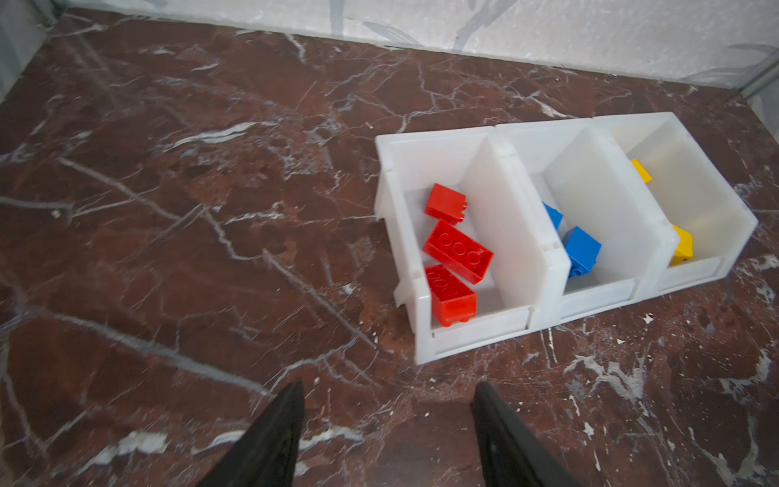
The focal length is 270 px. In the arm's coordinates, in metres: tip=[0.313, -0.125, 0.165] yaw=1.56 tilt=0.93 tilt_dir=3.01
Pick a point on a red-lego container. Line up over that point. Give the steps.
Red-lego container: pixel (447, 205)
Where the gripper would land: (357, 393)
Offset right in the picture: about 0.091 m
Offset up in the picture: about 0.170 m
Picture right, in the arm's axes = (cos(yaw), sin(yaw)) = (cos(1.56), sin(1.56)) = (0.011, 1.000)
Picture up, in the arm's axes = (-sin(yaw), cos(yaw)) = (-1.000, 0.011)
Move = offset right * picture right + offset up * picture up = 0.091 * (0.011, 1.000) + 0.170 * (-1.000, 0.011) = (-0.169, 0.093) m
Target = tip + move = (0.313, -0.125) + (-0.169, 0.093) = (0.144, -0.032) m
Length of the move = sqrt((-0.169)^2 + 0.093^2) = 0.193 m
Already lined up (within 0.02 m)? 0.193 >= 0.02, so no
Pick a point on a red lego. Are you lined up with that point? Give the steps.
Red lego: pixel (450, 246)
Where the gripper would land: (357, 393)
Offset right in the picture: about 0.090 m
Offset up in the picture: about 0.125 m
Picture right, in the arm's axes = (cos(yaw), sin(yaw)) = (cos(1.56), sin(1.56)) = (0.011, 1.000)
Picture up, in the arm's axes = (-sin(yaw), cos(yaw)) = (-1.000, 0.011)
Move = offset right * picture right + offset up * picture up = 0.090 * (0.011, 1.000) + 0.125 * (-1.000, 0.011) = (-0.124, 0.091) m
Target = tip + move = (0.313, -0.125) + (-0.124, 0.091) = (0.189, -0.034) m
Length of the move = sqrt((-0.124)^2 + 0.091^2) = 0.154 m
Lined up (within 0.02 m)? 0.154 >= 0.02, so no
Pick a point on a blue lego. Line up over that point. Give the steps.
Blue lego: pixel (582, 247)
Where the gripper would land: (357, 393)
Offset right in the picture: about 0.226 m
Offset up in the picture: about 0.122 m
Picture right, in the arm's axes = (cos(yaw), sin(yaw)) = (cos(1.56), sin(1.56)) = (0.011, 1.000)
Picture up, in the arm's axes = (-sin(yaw), cos(yaw)) = (-1.000, 0.011)
Move = offset right * picture right + offset up * picture up = 0.226 * (0.011, 1.000) + 0.122 * (-1.000, 0.011) = (-0.120, 0.227) m
Target = tip + move = (0.313, -0.125) + (-0.120, 0.227) = (0.193, 0.102) m
Length of the move = sqrt((-0.120)^2 + 0.227^2) = 0.257 m
Already lined up (within 0.02 m)? 0.257 >= 0.02, so no
